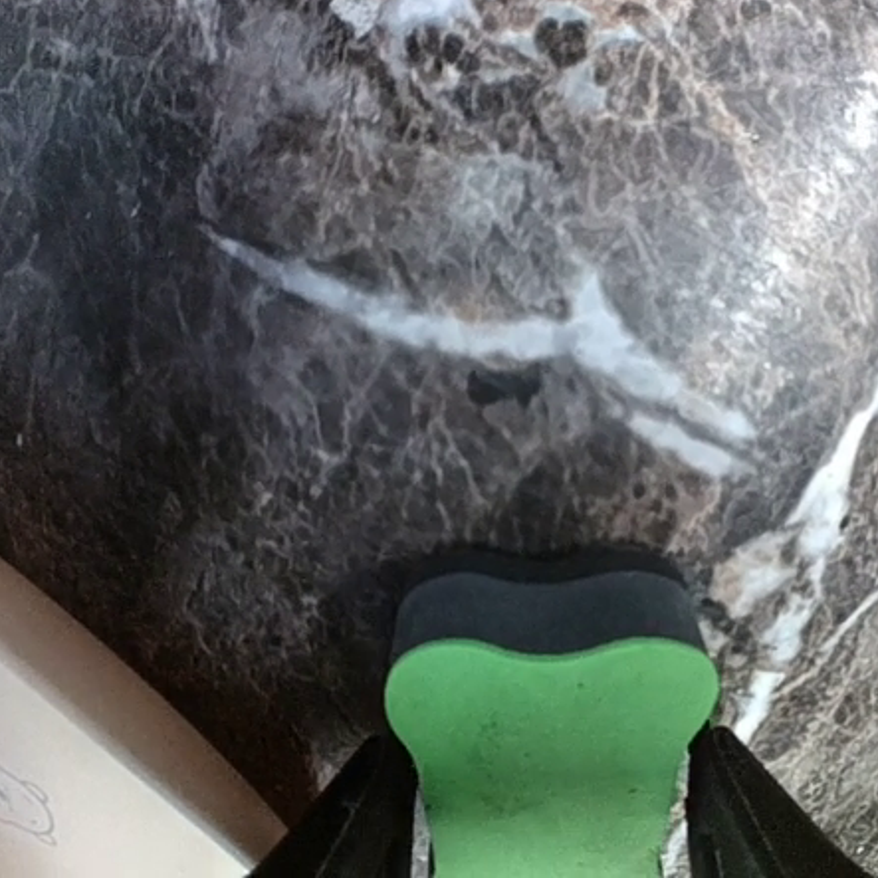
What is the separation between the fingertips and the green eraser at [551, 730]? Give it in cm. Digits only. 2.4
